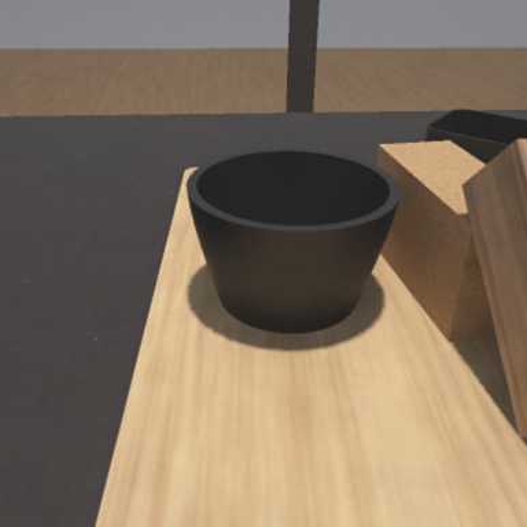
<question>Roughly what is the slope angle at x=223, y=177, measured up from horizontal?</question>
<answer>81°</answer>
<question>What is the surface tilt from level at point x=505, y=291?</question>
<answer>90°</answer>
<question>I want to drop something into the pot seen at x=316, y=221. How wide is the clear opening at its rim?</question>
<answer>9.4 centimeters</answer>
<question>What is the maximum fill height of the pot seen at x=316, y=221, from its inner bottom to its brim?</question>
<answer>5.7 centimeters</answer>
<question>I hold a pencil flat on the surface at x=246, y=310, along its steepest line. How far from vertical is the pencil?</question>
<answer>16°</answer>
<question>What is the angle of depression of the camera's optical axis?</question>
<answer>30°</answer>
